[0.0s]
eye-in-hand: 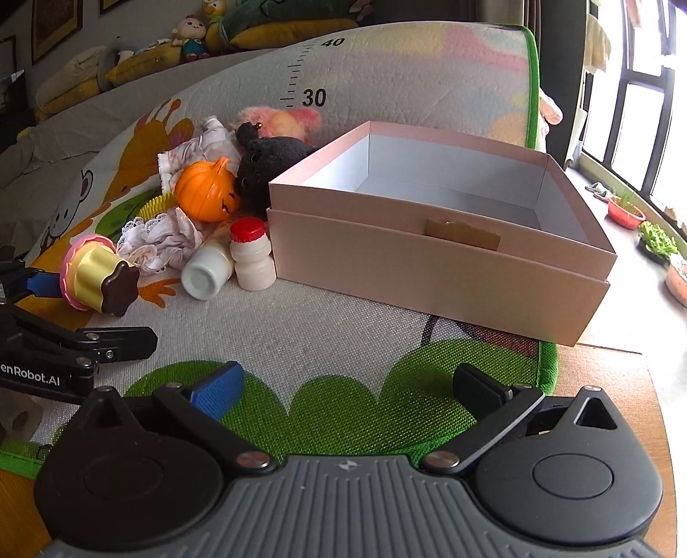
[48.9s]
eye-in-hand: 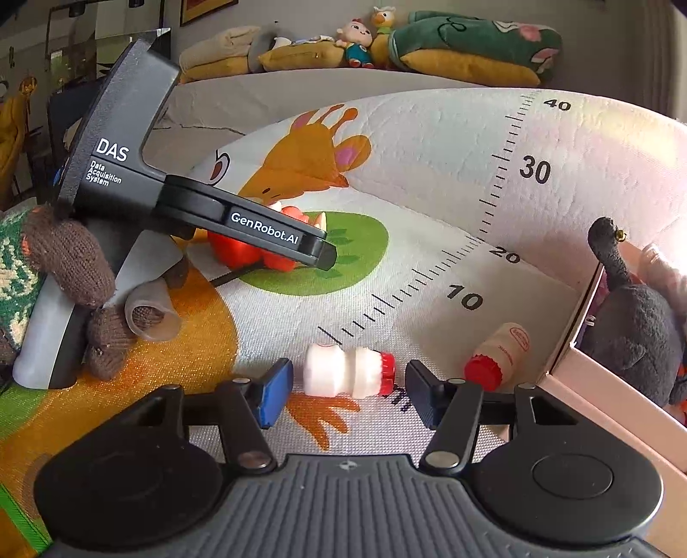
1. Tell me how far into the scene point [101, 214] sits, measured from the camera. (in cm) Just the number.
11.5
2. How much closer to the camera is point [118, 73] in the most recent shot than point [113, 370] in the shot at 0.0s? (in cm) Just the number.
6.7
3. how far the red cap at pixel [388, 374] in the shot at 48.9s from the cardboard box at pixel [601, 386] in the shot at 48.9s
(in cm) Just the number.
9.6
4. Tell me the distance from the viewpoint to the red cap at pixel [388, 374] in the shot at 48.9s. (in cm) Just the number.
14.6
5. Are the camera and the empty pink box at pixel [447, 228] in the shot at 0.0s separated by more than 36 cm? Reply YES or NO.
NO
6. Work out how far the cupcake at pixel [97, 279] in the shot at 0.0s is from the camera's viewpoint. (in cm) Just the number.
15.7
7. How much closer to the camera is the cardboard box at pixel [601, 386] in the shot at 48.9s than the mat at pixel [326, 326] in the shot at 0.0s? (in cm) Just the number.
9.2
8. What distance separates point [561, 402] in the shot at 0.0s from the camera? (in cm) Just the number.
7.6
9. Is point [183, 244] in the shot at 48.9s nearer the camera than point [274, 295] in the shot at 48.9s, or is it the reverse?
point [274, 295] in the shot at 48.9s
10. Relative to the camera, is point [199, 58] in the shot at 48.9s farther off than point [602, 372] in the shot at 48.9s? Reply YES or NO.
YES
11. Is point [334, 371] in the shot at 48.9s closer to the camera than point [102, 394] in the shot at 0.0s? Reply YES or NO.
NO
